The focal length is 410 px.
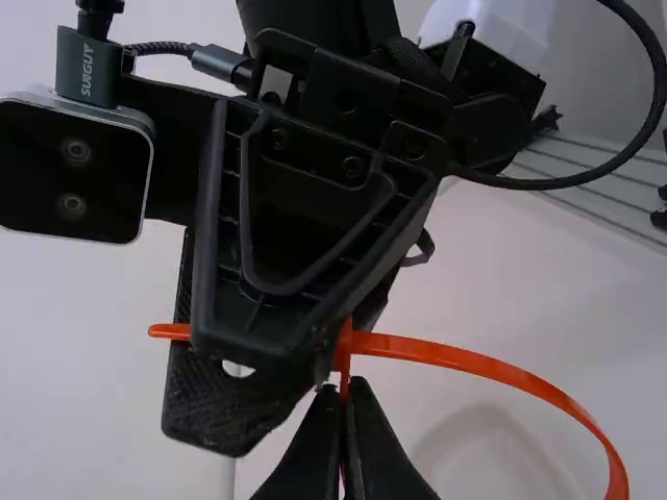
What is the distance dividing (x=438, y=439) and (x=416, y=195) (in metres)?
0.447

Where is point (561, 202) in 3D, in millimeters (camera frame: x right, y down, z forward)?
(344, -81, 636)

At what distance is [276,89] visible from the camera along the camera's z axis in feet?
0.430

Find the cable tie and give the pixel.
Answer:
[490, 367]

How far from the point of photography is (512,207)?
2.370 feet

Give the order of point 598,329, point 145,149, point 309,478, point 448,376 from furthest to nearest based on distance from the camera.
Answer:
1. point 448,376
2. point 598,329
3. point 145,149
4. point 309,478

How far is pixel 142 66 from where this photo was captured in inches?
27.12

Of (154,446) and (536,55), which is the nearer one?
(536,55)

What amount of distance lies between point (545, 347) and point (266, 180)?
0.472m

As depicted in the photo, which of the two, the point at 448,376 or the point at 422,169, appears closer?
the point at 422,169

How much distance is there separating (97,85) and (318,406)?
110 millimetres

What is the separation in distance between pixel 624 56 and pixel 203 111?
3.213 ft

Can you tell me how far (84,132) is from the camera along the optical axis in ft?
0.378

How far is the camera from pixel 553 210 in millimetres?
650

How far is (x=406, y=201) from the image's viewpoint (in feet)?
0.324

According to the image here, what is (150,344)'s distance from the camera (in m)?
0.689

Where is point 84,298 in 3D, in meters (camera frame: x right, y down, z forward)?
(-0.400, 0.069, 0.627)

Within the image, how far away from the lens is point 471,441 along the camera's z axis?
446mm
